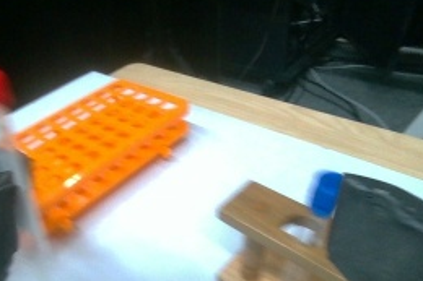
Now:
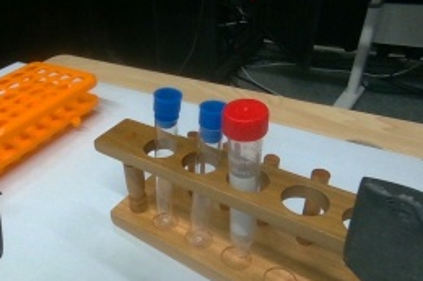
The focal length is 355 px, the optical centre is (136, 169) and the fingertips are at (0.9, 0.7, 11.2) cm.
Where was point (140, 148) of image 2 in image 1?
[274, 226]
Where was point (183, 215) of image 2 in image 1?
out of view
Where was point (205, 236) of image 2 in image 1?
out of view
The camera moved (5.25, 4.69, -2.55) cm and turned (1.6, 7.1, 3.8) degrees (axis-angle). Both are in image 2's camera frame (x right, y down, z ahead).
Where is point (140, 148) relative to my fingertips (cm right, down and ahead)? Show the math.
Same point in image 1: (274, 226)
Lens distortion: small
Without the rotation = (274, 226) rotated by (-1.6, -7.1, -3.8) degrees = (230, 226)
Parallax in x = 230 - 140 = 90 px
Pixels from centre = 230 - 136 = 94 px
Depth = (focal length × move right - pixels from centre × move ahead) / parallax = (355 × 5.25 - 94 × (-2.55)) / 90 = (1863.75 - (-239.7)) / 90 = 2103.45 / 90 = 23.4 cm
Right of the camera = (x - centre x) × depth / focal length = (140 - 136) × 23.4 / 355 = 0.3 cm
Down from the camera = (y - centre y) × depth / focal length = (148 - 169) × 23.4 / 355 = -1.4 cm
Offset = (right, down, depth) - fingertips = (0.3, -1.4, 23.4) - (0.9, 0.7, 11.2) = (-0.6, -2.1, 12.2) cm
If I closed now, would that point be between the fingertips? no
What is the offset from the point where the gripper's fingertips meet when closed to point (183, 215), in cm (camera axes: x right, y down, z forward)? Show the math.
Same point in image 1: out of view, so can't triangulate
Depth by eye ≈ 27.3 cm
Right of the camera = (x - centre x) × depth / focal length = (183 - 136) × 27.3 / 355 = 3.6 cm
Down from the camera = (y - centre y) × depth / focal length = (215 - 169) × 27.3 / 355 = 3.5 cm
Offset = (right, down, depth) - fingertips = (3.6, 3.5, 27.3) - (0.9, 0.7, 11.2) = (2.7, 2.8, 16.1) cm
If I closed now, would that point be between the fingertips? no
